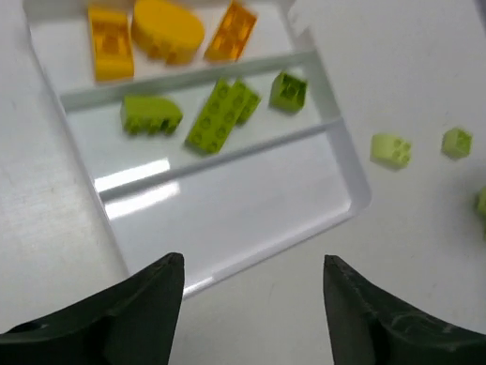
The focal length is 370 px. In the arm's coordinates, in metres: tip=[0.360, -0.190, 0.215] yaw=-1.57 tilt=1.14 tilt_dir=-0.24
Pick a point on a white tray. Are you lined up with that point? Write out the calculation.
White tray: pixel (244, 194)
Where the gripper would land if lowered straight down: (154, 279)
Offset right in the image ≈ 0.082 m
Offset up in the image ≈ 0.086 m
Image right, in the arm's axes = (cos(yaw), sin(yaw)) = (cos(-1.57), sin(-1.57)) = (0.001, -1.000)
Image up, in the arm's axes = (-sin(yaw), cos(yaw)) = (1.000, 0.001)
Move = offset right × image right + offset up × image up = 0.082 × (0.001, -1.000) + 0.086 × (1.000, 0.001) = (0.086, -0.082) m
Goal = tip + move = (0.360, -0.190) + (0.086, -0.082) = (0.446, -0.272) m
Distance to move = √(0.086² + (-0.082)²) = 0.119 m
Lined up (within 0.02 m)? 0.119 ≥ 0.02, so no
